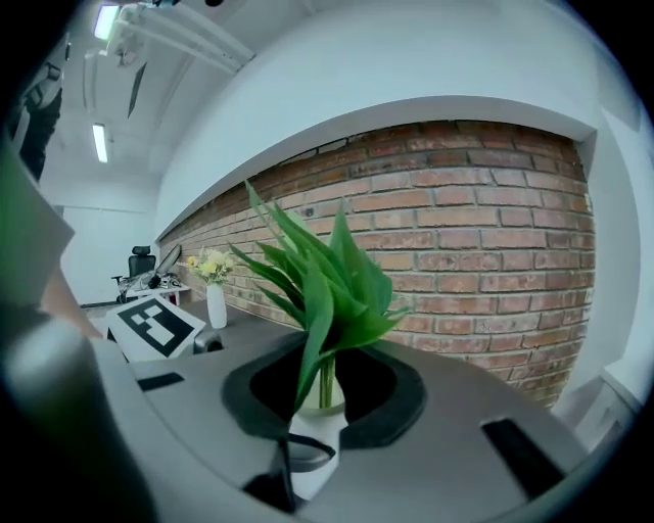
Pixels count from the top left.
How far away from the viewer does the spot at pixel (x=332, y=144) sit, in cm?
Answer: Approx. 49.4 cm.
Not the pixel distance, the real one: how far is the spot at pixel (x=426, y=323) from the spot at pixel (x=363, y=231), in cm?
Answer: Approx. 32.8 cm.
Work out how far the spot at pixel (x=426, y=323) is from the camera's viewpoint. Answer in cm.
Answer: Approx. 37.1 cm.
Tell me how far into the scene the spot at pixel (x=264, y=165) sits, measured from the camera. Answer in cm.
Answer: Approx. 57.5 cm.
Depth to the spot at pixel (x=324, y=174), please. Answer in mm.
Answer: Approx. 516 mm.
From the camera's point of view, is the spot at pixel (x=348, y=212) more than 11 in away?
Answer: Yes.
